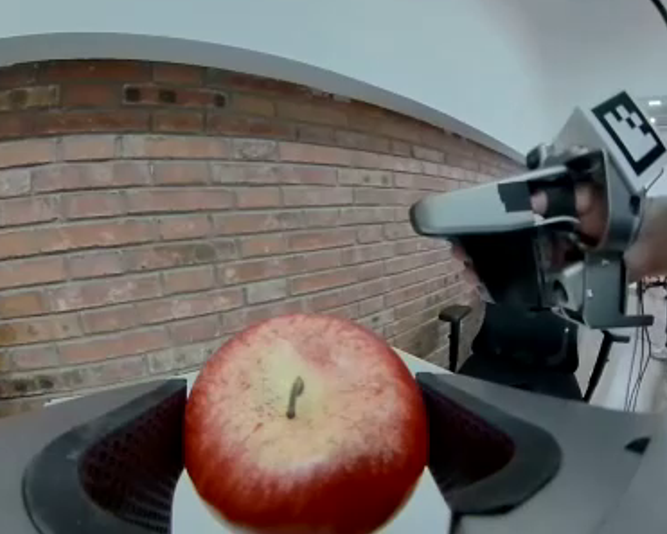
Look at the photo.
is the camera less than 20 cm away from the spot at pixel (171, 44)
Return a boolean.
Answer: false
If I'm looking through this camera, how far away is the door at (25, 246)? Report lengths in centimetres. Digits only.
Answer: no door in view
Does the spot at pixel (157, 106) sit beyond the 100 cm mark from the camera? Return a boolean.
Answer: false
